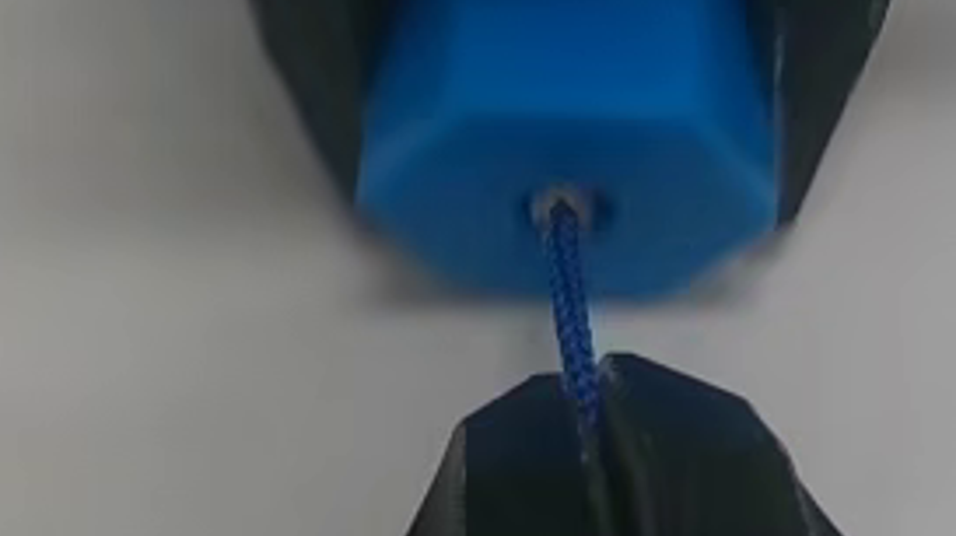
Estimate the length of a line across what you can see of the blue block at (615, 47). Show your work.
True size ≈ 2.6 cm
Opposite edges: (390, 41), (751, 51)
Apparent size = √((751 - 390)² + (51 - 41)²) = 361 px
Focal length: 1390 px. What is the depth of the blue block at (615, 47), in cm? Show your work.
Depth = focal length × true size / apparent size = 1390 × 2.6 / 361 = 10.0 cm
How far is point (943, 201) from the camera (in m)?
0.118
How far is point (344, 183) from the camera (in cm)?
11.2
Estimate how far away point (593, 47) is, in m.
0.093
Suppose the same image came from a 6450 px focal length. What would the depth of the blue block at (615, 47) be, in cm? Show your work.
Depth = focal length × true size / apparent size = 6450 × 2.6 / 361 = 46.5 cm
